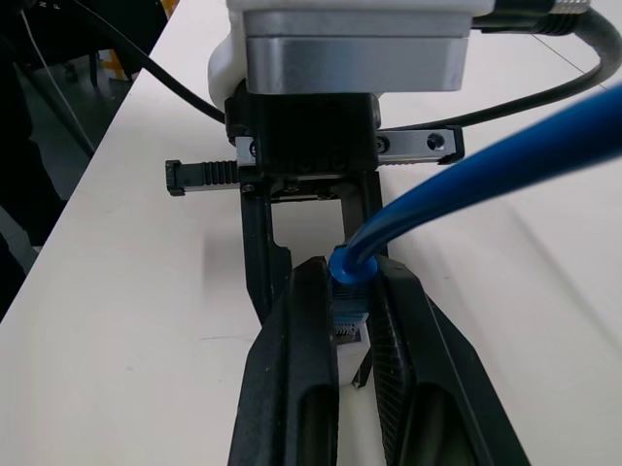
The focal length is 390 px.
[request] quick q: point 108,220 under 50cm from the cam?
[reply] Yes
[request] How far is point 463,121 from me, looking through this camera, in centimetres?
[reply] Approximately 18.6cm
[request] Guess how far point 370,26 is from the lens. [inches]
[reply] Approximately 2.7in
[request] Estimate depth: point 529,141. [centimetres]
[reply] Approximately 4.1cm
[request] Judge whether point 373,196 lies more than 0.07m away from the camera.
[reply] Yes
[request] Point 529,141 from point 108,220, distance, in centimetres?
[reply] Approximately 19.2cm
